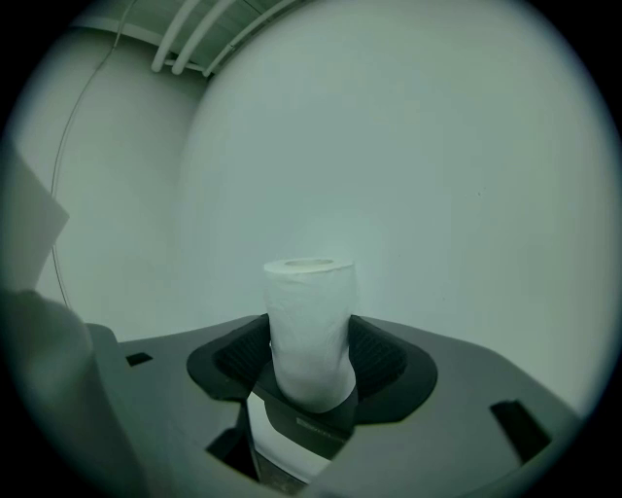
Measured from the camera, the closer of the point at x=331, y=226 and the point at x=236, y=332 is the point at x=236, y=332.
From the look of it, the point at x=367, y=200 is 0.15 meters from the camera.
The segment joining the point at x=351, y=133 and the point at x=367, y=200 has a length of 0.09 meters.
The point at x=326, y=222 is at a depth of 0.17 meters.
